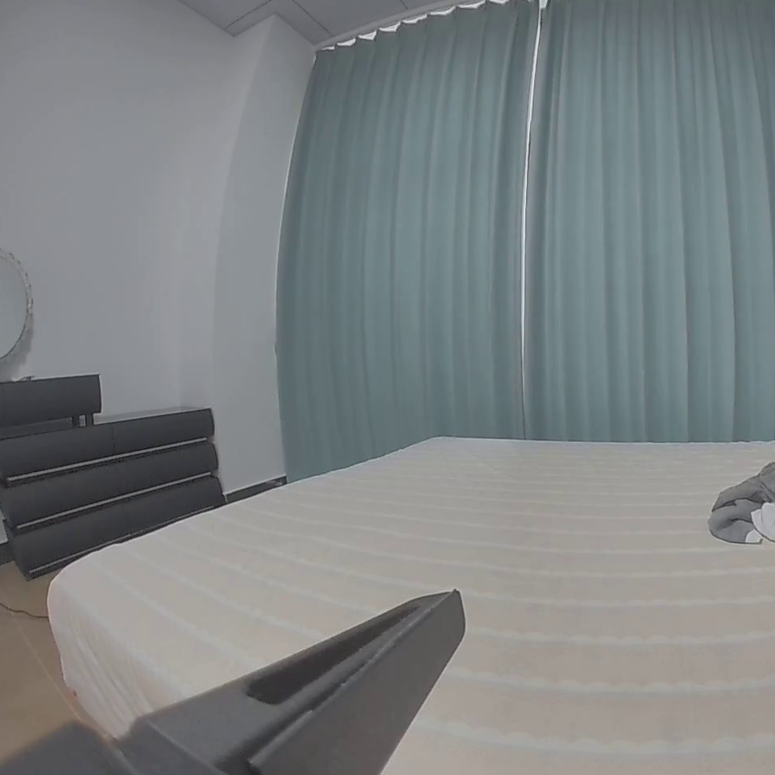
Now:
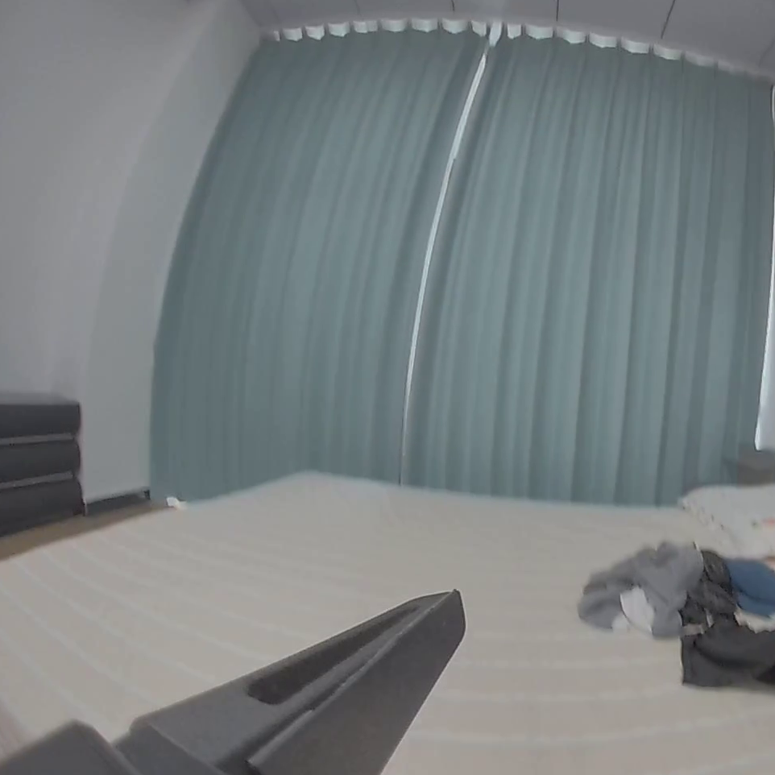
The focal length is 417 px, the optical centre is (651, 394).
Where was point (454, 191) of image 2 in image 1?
[537, 155]
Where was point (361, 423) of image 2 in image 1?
[481, 386]
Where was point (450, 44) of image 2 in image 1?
[503, 16]
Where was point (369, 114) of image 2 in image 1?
[439, 100]
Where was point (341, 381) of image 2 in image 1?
[458, 350]
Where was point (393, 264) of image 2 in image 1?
[490, 234]
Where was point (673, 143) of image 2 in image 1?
[745, 71]
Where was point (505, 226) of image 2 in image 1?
[592, 180]
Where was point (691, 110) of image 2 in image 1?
[757, 35]
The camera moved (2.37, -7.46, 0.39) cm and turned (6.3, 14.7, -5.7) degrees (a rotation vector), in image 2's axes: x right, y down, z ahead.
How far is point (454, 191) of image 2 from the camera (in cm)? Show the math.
In image 1: (537, 155)
Lens distortion: too large to triangulate
Estimated depth ≈ 177.9 cm
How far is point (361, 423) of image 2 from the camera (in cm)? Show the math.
In image 1: (481, 386)
Lens distortion: too large to triangulate
Estimated depth ≈ 166.5 cm
